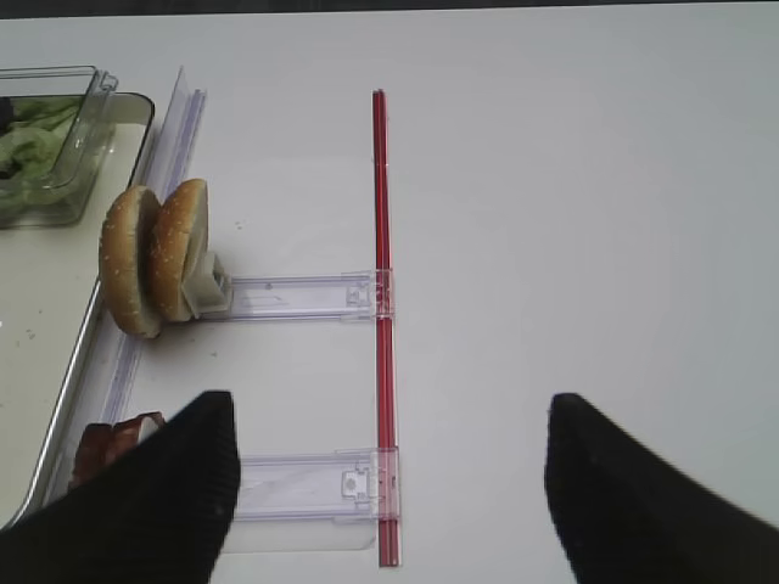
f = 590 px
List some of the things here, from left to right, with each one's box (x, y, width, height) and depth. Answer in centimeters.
- clear plastic container: [0, 67, 118, 162], 47.7 cm
- metal tray: [0, 94, 155, 429], 41.1 cm
- green lettuce: [0, 97, 79, 83], 46.1 cm
- clear plastic holder: [144, 67, 62, 133], 50.7 cm
- clear plastic holder: [202, 270, 191, 51], 40.9 cm
- clear plastic holder: [235, 449, 164, 73], 33.3 cm
- red strip: [372, 90, 27, 477], 31.9 cm

